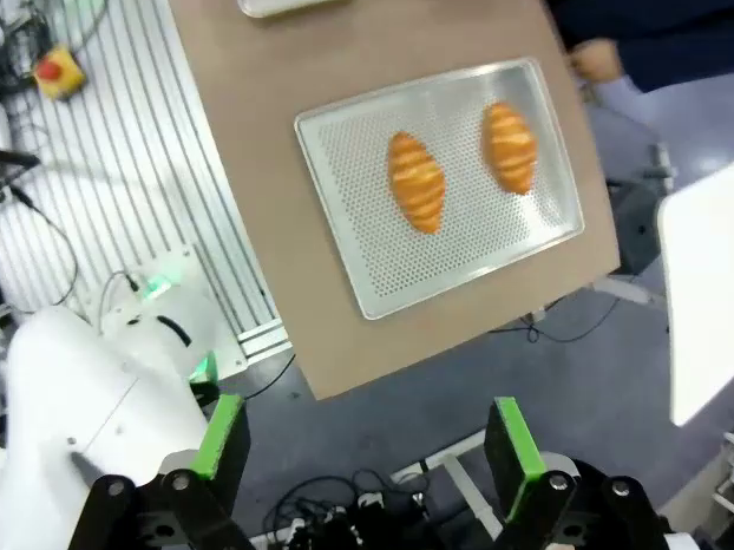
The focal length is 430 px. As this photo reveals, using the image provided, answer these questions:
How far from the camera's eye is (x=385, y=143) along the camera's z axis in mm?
589

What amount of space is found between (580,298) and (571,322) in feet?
0.38

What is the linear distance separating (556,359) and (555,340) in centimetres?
9.4

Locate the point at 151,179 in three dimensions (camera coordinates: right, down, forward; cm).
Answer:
(-36.7, -16.3, 65.4)

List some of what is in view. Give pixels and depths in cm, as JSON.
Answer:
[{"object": "tray", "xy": [382, 261], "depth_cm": 61.3}]

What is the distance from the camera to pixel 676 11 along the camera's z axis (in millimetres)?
484

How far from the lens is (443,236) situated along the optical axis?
24.65 inches

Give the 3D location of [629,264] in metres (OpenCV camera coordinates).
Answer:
(0.892, -0.037, 1.264)

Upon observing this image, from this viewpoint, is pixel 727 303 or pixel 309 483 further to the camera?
pixel 309 483

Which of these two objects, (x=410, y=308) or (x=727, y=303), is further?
(x=727, y=303)

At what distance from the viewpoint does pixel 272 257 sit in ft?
1.91

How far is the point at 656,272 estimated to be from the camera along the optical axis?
1.79m

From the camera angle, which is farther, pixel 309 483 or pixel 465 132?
pixel 309 483

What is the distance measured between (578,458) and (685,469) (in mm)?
1280

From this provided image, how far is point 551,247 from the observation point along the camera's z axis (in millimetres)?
668

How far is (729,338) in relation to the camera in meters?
0.84

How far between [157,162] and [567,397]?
75.32 inches

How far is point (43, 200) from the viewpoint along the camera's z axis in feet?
2.01
